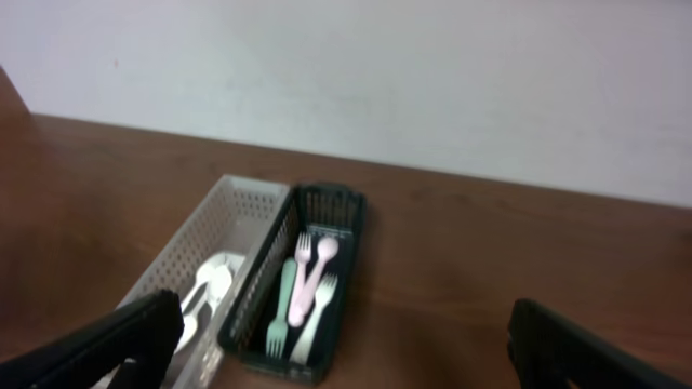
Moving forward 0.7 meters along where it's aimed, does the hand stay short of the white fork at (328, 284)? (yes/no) no
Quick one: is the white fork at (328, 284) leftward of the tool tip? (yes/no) yes
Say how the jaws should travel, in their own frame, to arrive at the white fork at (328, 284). 0.024 meters to the left; 0.272 meters down; 0.349 meters forward
